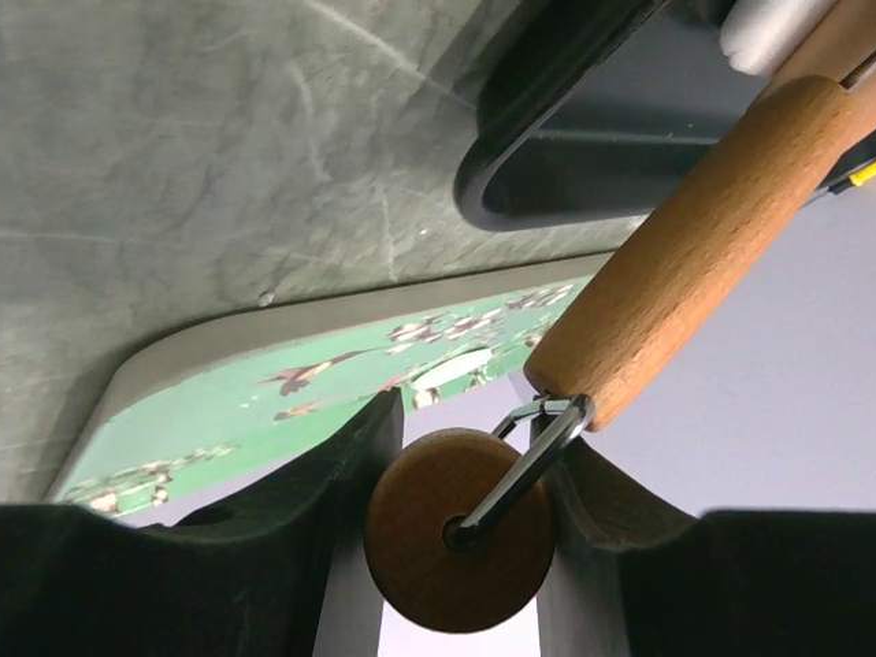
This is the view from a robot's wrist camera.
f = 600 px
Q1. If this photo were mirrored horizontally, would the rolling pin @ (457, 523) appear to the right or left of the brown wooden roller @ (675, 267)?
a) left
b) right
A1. b)

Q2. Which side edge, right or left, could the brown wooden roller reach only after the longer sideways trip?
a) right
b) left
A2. b)

